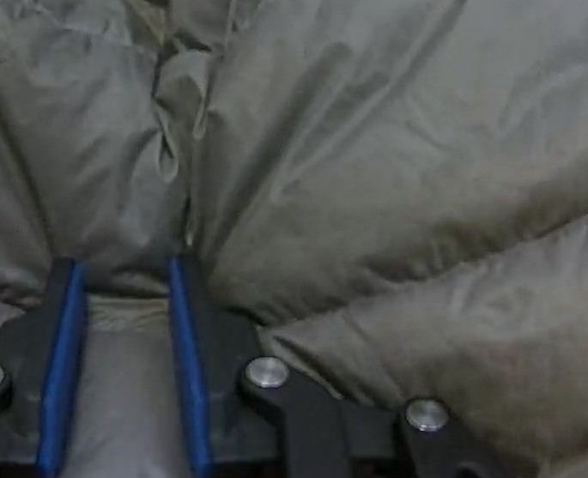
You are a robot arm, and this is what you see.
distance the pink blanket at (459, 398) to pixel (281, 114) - not in view
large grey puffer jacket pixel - (353, 41)
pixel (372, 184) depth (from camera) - 0.100 m
